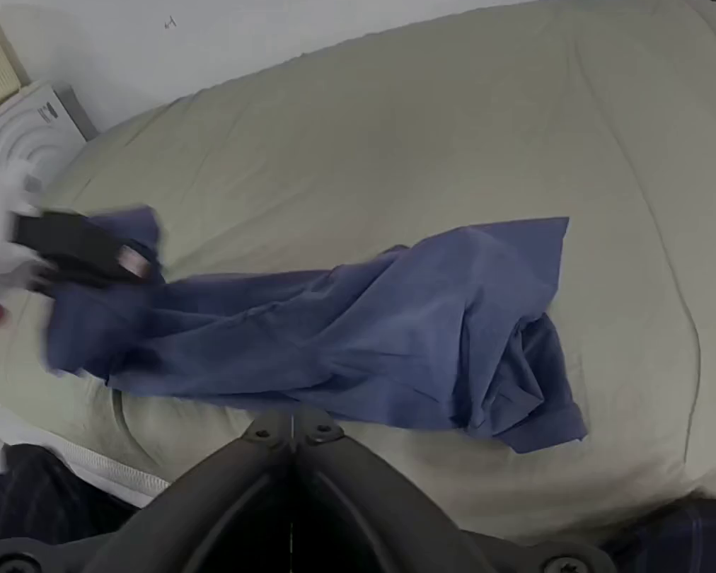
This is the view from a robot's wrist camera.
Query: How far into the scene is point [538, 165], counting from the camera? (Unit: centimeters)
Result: Roughly 38.7 cm from the viewpoint.
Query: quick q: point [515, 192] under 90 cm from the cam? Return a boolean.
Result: True
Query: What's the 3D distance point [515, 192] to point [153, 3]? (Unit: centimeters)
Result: About 136.7 cm.
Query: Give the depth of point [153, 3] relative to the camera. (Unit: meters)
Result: 1.011 m.
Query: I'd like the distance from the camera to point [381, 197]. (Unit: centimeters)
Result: About 42.8 cm from the camera.
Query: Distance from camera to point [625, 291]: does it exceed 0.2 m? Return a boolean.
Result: True
